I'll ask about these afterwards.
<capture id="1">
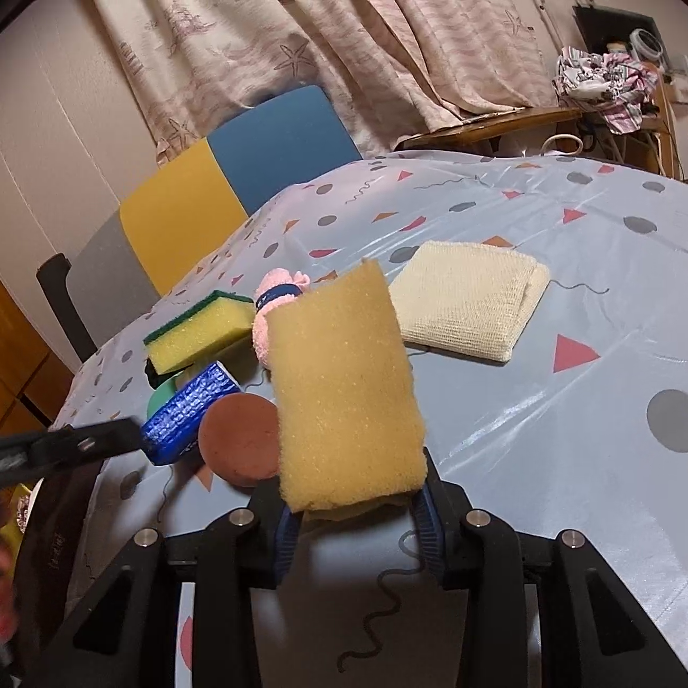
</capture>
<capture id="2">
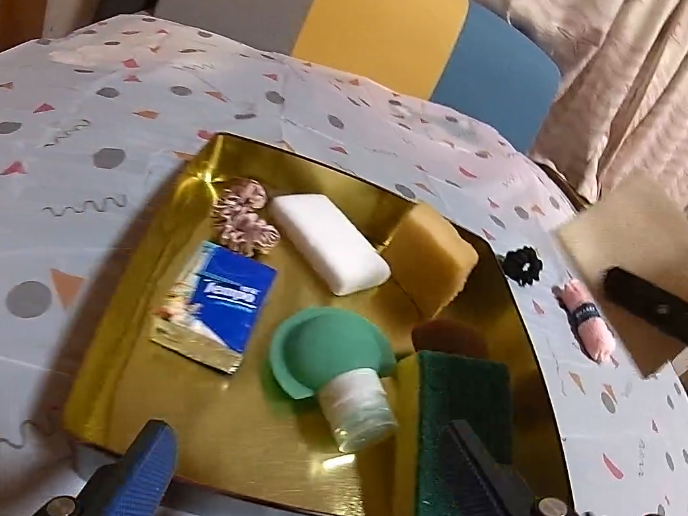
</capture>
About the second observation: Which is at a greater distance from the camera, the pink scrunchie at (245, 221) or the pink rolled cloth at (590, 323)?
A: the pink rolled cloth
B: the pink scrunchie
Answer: A
